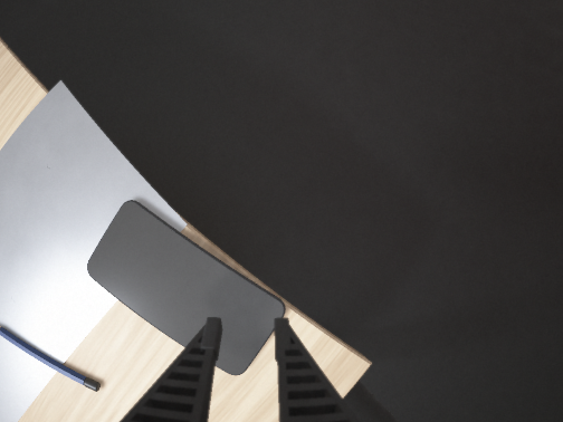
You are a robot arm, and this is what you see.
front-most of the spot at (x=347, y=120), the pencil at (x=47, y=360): The pencil at (x=47, y=360).
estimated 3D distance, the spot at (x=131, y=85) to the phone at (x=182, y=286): 903 mm.
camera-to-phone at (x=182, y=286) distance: 211 mm.
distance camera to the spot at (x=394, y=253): 900 mm.
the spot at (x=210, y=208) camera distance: 840 mm.
